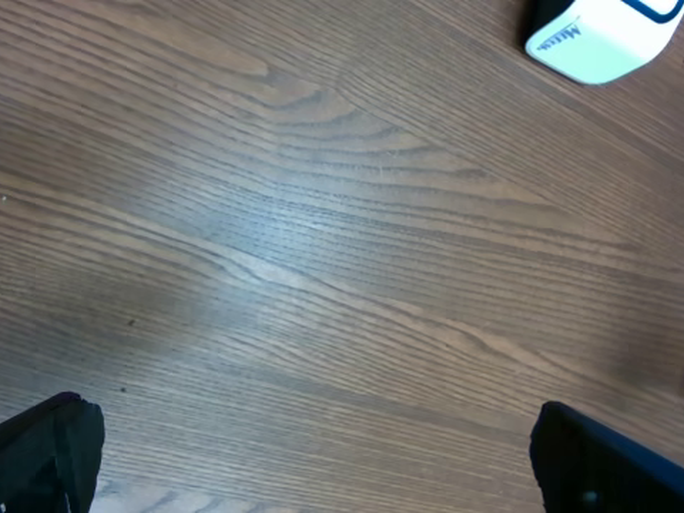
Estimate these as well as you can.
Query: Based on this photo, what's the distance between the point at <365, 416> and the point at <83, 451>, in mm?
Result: 273mm or so.
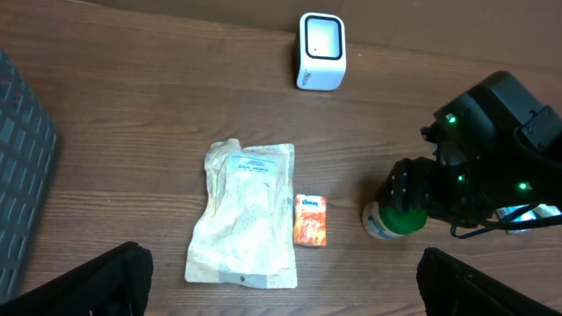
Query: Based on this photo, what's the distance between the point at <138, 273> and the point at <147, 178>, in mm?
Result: 385mm or so.
